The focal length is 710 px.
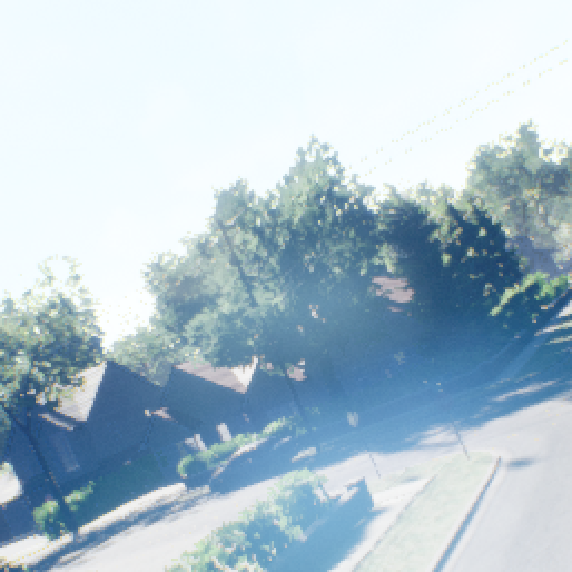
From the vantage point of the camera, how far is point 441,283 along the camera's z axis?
119 feet

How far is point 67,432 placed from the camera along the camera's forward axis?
57.4 m

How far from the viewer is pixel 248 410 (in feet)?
166

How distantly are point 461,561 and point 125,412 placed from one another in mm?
53127

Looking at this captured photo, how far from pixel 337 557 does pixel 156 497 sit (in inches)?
1290

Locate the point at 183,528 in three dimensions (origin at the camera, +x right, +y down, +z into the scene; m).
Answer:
(-4.24, 10.22, 28.69)

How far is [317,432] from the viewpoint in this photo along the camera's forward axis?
1449 inches

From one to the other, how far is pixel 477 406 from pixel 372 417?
8383mm

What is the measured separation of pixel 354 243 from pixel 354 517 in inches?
861

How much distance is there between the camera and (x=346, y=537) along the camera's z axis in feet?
54.5

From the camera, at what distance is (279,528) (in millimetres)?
15844

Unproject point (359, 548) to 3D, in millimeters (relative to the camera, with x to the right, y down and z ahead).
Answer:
(1662, 5955, 15272)

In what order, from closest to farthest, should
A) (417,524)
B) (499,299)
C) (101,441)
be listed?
(417,524) → (499,299) → (101,441)

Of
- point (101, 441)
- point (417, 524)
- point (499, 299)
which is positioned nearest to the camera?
point (417, 524)

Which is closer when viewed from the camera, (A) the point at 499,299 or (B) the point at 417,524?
(B) the point at 417,524

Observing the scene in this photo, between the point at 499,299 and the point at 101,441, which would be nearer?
the point at 499,299

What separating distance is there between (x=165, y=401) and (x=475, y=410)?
31.9m

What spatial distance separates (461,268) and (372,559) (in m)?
27.0

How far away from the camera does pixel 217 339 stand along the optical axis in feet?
120

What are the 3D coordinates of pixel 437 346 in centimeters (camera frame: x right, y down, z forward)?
(771, 324, 3565)

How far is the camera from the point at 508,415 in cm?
2327

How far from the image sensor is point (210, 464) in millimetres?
40744
